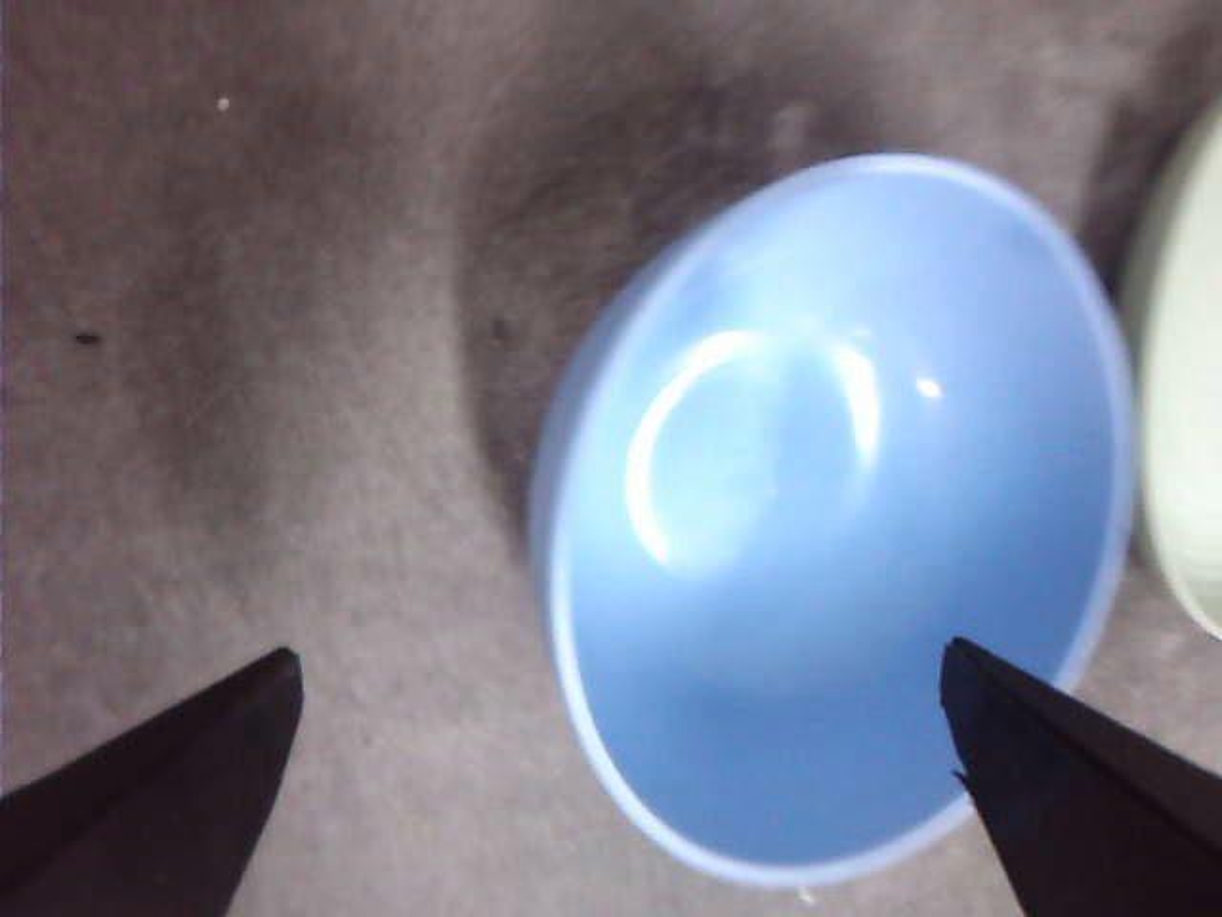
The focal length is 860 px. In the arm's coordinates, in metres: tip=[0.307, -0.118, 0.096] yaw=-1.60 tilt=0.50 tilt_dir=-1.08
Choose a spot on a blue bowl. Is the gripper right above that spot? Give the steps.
Blue bowl: pixel (833, 449)
Where the gripper would land: (582, 631)
Error right in the image ≈ 0.088 m
Error up in the image ≈ 0.021 m
Image right, in the arm's axes = (cos(yaw), sin(yaw)) = (cos(-1.60), sin(-1.60)) = (-0.029, -1.000)
Image up, in the arm's axes = (-sin(yaw), cos(yaw)) = (1.000, -0.029)
Move = error right × image right + error up × image up = 0.088 × (-0.029, -1.000) + 0.021 × (1.000, -0.029) = (0.018, -0.089) m
New position = tip + move = (0.307, -0.118) + (0.018, -0.089) = (0.325, -0.207) m
Length of the move = √(0.018² + (-0.089)²) = 0.091 m
Lined up (within 0.02 m)? 0.091 ≥ 0.02, so no
